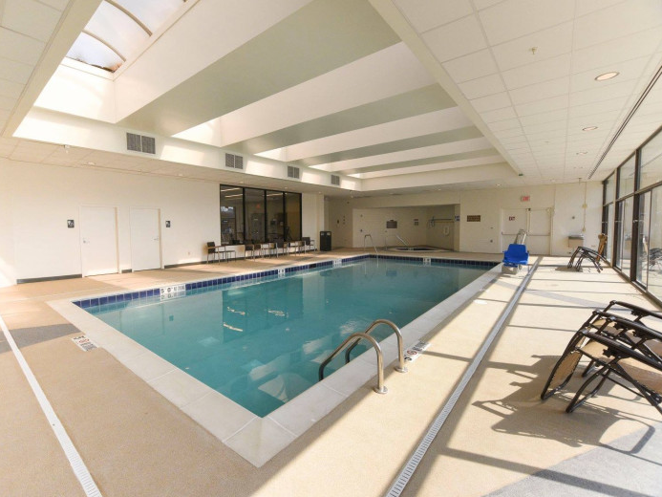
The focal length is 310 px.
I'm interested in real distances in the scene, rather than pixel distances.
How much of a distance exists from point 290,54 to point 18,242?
686 centimetres

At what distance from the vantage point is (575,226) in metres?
11.4

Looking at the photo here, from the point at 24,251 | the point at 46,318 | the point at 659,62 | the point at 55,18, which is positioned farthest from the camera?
the point at 24,251

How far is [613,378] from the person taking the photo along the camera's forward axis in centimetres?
250

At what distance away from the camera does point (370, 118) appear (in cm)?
525

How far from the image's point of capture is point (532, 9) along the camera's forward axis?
2.18m

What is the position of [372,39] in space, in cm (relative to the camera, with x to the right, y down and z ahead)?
(40, -208, 314)

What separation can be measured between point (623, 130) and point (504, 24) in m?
4.13

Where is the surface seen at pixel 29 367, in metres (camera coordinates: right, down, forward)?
(-2.64, 1.04, 2.55)

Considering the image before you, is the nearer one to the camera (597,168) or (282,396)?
(282,396)

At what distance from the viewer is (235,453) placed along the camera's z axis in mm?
1619

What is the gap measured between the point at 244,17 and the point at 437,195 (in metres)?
12.0

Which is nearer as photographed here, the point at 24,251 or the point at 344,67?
the point at 344,67

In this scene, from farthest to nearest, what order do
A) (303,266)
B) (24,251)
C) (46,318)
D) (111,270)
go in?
1. (303,266)
2. (111,270)
3. (24,251)
4. (46,318)

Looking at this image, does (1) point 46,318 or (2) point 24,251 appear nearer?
(1) point 46,318

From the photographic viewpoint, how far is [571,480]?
59.2 inches

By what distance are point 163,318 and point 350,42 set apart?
15.0 feet

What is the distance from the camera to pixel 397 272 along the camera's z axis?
9424mm

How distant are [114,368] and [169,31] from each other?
378 cm

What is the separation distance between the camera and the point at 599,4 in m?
2.15

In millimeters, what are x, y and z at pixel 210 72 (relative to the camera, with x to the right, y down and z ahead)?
(-1408, -2047, 3528)

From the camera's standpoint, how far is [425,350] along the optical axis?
301 cm

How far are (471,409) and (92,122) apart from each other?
6.62m
